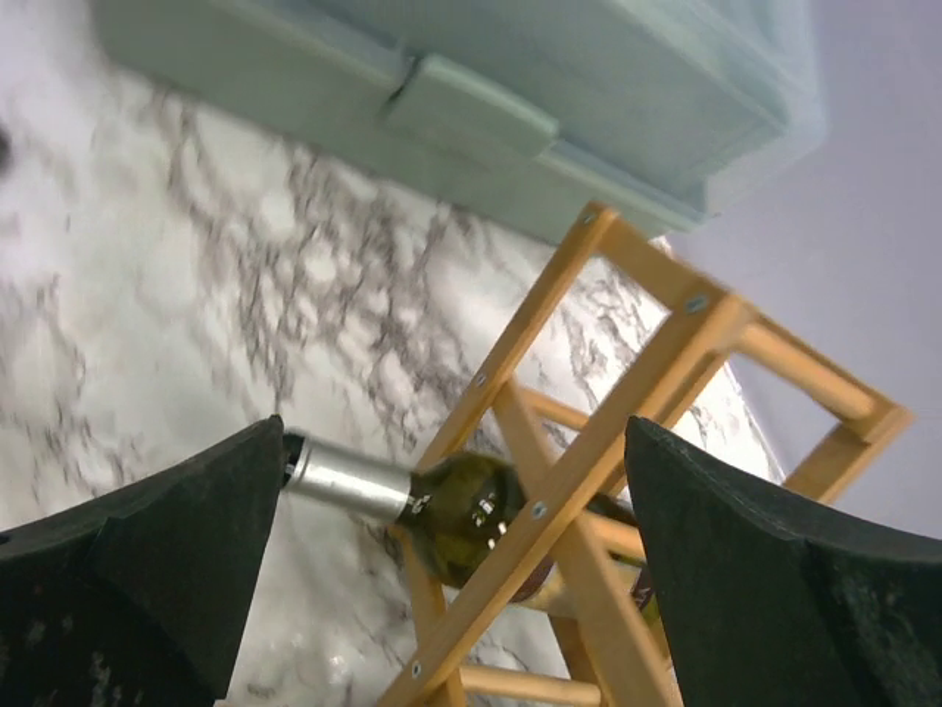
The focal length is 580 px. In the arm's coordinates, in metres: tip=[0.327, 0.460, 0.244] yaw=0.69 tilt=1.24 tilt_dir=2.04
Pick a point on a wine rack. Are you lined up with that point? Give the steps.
Wine rack: at (615, 659)
Spot straight below the gripper: (302, 481)
Error right in the image: about 0.079 m
Error up in the image: about -0.065 m
Image right, in the arm's axes = (cos(yaw), sin(yaw)) = (cos(0.69), sin(0.69)) = (0.771, 0.637)
Image up, in the arm's axes = (-sin(yaw), cos(yaw)) = (-0.637, 0.771)
Move = error right * image right + error up * image up = 0.079 * (0.771, 0.637) + (-0.065) * (-0.637, 0.771) = (0.102, 0.000) m
Target = tip + move = (0.327, 0.460) + (0.102, 0.000) = (0.429, 0.460) m
Length of the move = sqrt(0.102^2 + 0.000^2) = 0.102 m
Lined up (within 0.02 m)? 0.102 >= 0.02, so no
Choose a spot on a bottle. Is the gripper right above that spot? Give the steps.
Bottle: at (457, 507)
Spot straight below the gripper: (302, 481)
Error right in the image: about 0.072 m
Error up in the image: about -0.010 m
Image right, in the arm's axes = (cos(yaw), sin(yaw)) = (cos(0.69), sin(0.69)) = (0.771, 0.637)
Image up, in the arm's axes = (-sin(yaw), cos(yaw)) = (-0.637, 0.771)
Move = error right * image right + error up * image up = 0.072 * (0.771, 0.637) + (-0.010) * (-0.637, 0.771) = (0.062, 0.038) m
Target = tip + move = (0.327, 0.460) + (0.062, 0.038) = (0.389, 0.498) m
Length of the move = sqrt(0.062^2 + 0.038^2) = 0.073 m
Lined up (within 0.02 m)? 0.073 >= 0.02, so no
